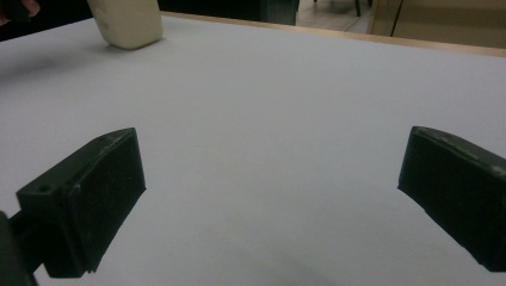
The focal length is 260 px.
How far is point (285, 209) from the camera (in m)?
0.162
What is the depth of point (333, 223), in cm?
15.1
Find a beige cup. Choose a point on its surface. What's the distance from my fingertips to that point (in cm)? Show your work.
Where the fingertips would meet: pixel (273, 157), depth ≈ 11.2 cm
Beige cup: pixel (127, 18), depth ≈ 37.6 cm
Forward = object depth − fingertip depth = 37.6 − 11.2 = 26.4 cm
Right of the fingertips ≈ -19.2 cm
Down from the fingertips ≈ -18.8 cm
Straight-line distance = √(forward² + right² + down²) = √(26.4² + (-19.2)² + (-18.8)²) = 37.7 cm
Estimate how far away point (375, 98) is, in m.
0.256
